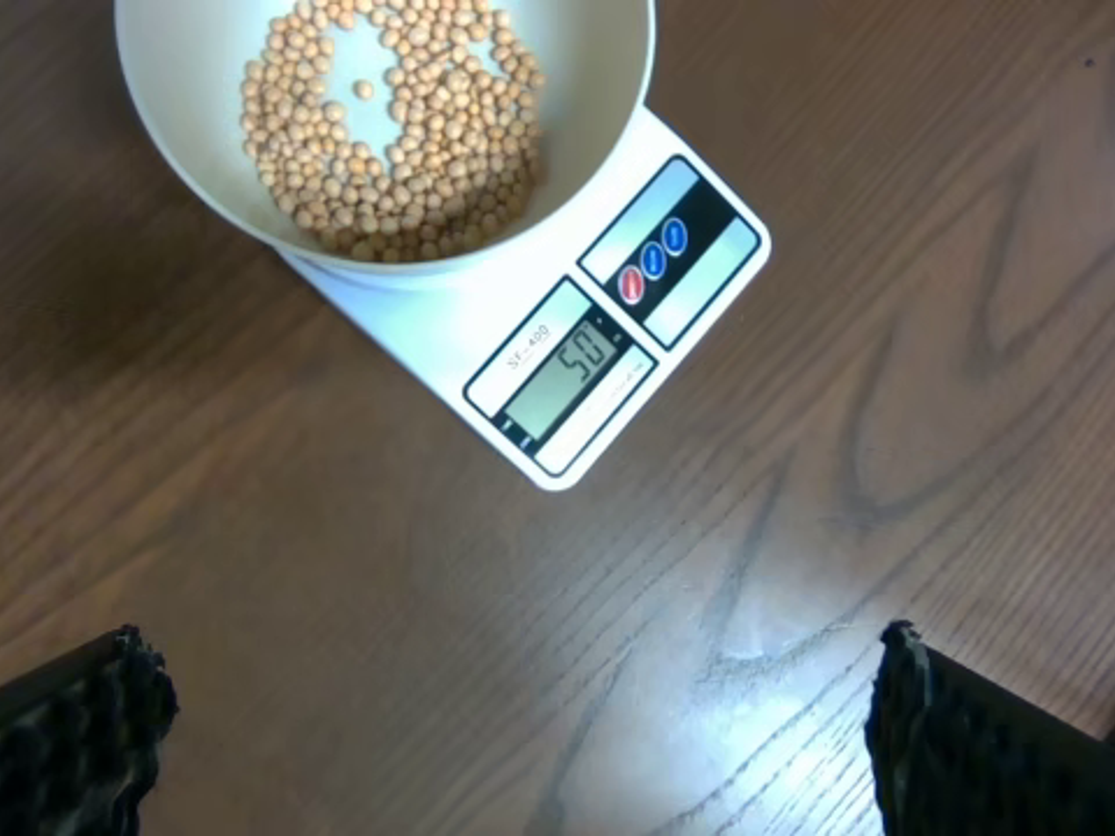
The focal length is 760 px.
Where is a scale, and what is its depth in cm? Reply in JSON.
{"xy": [549, 340], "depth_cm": 31.4}
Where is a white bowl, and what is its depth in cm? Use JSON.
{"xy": [186, 38], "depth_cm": 25.1}
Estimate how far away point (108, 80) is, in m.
0.325
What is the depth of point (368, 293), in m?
0.306
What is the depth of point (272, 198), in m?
0.280
